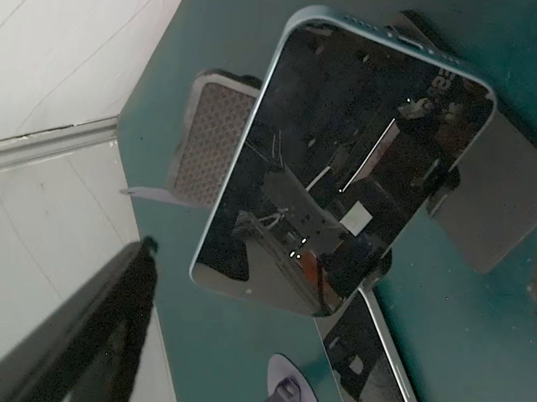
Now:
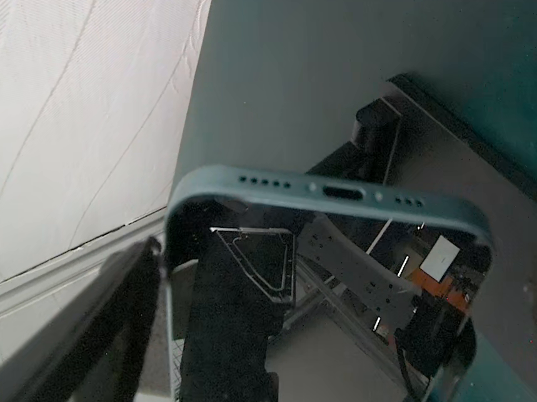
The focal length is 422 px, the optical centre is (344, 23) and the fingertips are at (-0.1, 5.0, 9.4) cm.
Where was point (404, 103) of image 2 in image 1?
[409, 32]
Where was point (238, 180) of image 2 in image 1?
[342, 16]
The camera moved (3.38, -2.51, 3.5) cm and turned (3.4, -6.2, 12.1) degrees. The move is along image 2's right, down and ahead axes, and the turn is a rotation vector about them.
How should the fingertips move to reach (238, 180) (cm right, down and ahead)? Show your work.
Same point in image 1: (342, 16)
Lens distortion: small
Corrected for the turn = (342, 16) rotated by (-3.4, 6.2, -12.1) degrees = (389, 37)
Shift in x = 389 - 238 = 151 px
Pixels from centre = 389 - 344 = 45 px
Depth = (focal length · move right - pixels from centre · move ahead) / shift = (422 · 3.38 - 45 · 3.5) / 151 = (1426.36 - 157.5) / 151 = 1268.86 / 151 = 8.4 cm
Right of the camera = (x - centre x) · depth / focal length = (238 - 344) · 8.4 / 422 = -2.1 cm
Down from the camera = (y - centre y) · depth / focal length = (180 - 23) · 8.4 / 422 = 3.1 cm
From the fingertips = (right, down, depth) - fingertips = (-2.1, 3.1, 8.4) - (-0.1, 5.0, 9.4) = (-2.0, -1.9, -1.0) cm
Is that point where the fingertips would close? no
